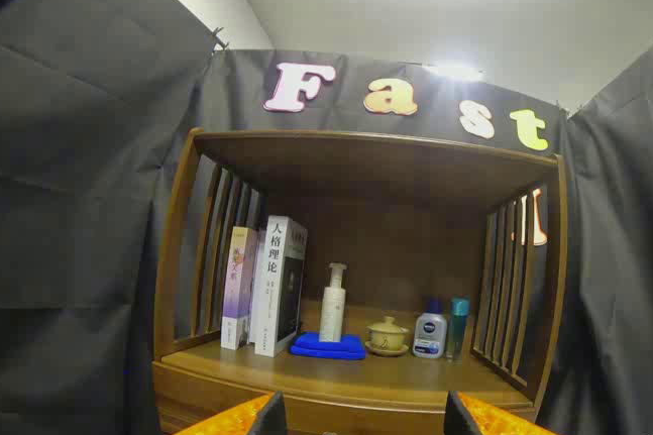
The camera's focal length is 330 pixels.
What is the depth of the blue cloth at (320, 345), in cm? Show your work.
True size: about 12.6 cm
Endpoints: (292, 343), (362, 348)
Apparent size = sqrt((362 - 292)^2 + (348 - 343)^2) = 70 px
Distance from the camera = focal length * true size / apparent size = 330 * 12.6 / 70 = 59.4 cm
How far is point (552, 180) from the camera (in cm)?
42.1
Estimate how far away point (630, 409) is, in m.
0.72
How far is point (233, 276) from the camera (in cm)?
51.9
